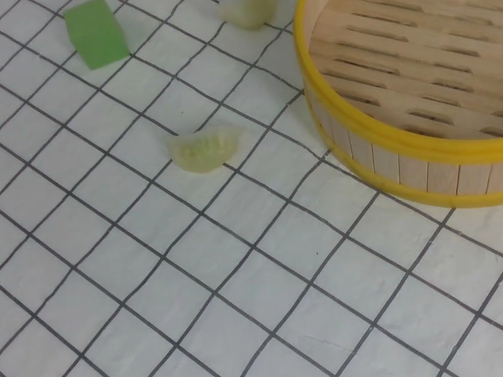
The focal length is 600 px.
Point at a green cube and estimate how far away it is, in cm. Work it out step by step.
Pixel: (96, 34)
Endpoints: (72, 43), (119, 24)
Size in pixels = sqrt((119 - 72)^2 + (43 - 24)^2) = 51 px
Real size: about 4.0 cm
Depth = focal length * real size / size in pixels = 600 * 4.0 / 51 = 47.1 cm
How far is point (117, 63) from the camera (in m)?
0.499
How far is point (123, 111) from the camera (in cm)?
47.5
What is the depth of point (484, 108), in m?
0.387
